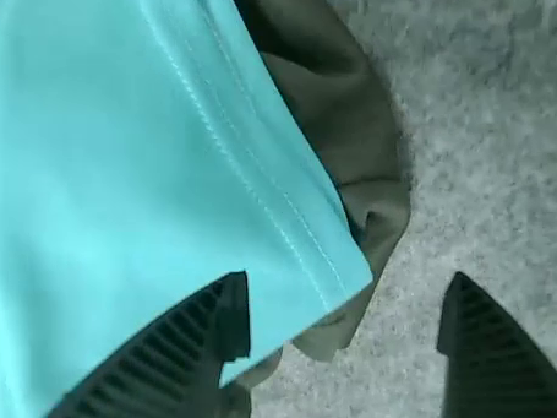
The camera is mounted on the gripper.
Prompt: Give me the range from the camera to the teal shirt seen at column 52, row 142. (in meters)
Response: 0.132 m.

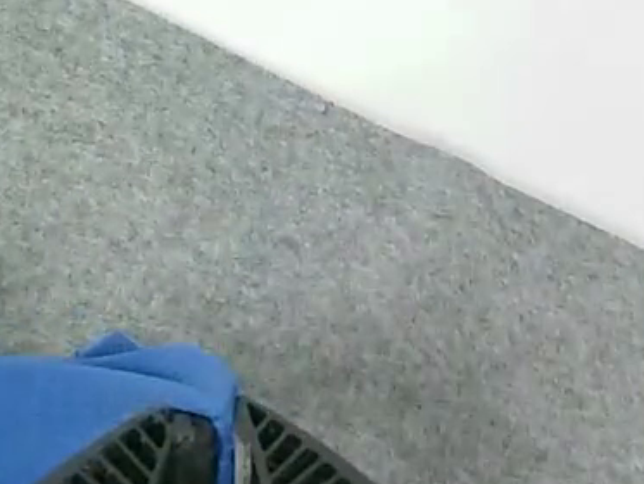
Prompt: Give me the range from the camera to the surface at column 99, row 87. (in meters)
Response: 0.398 m.

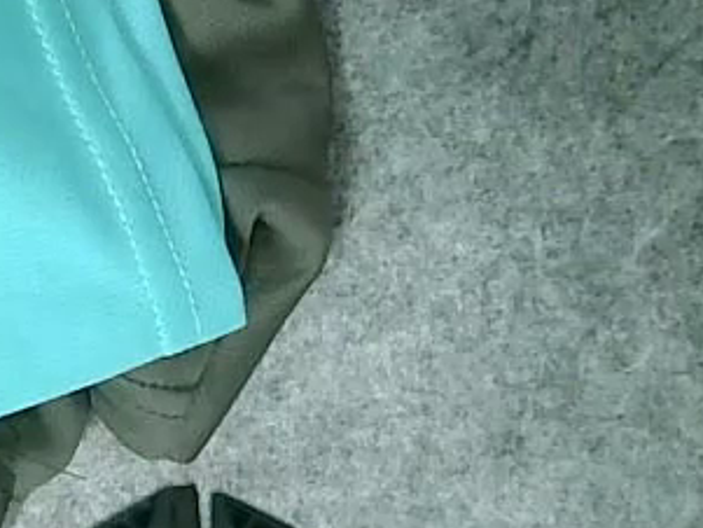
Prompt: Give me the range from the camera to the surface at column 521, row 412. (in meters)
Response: 0.238 m.

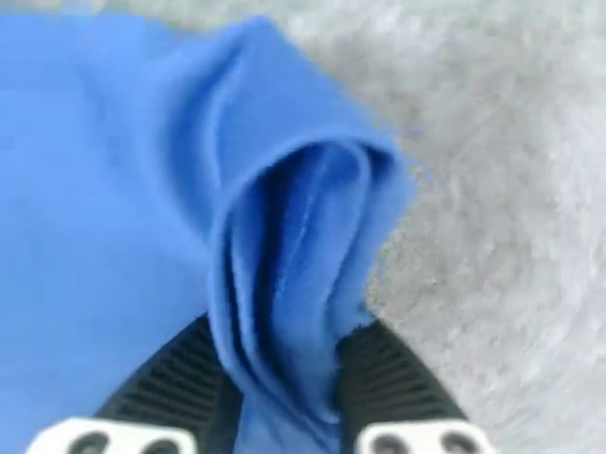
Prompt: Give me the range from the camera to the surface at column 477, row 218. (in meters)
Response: 0.178 m.

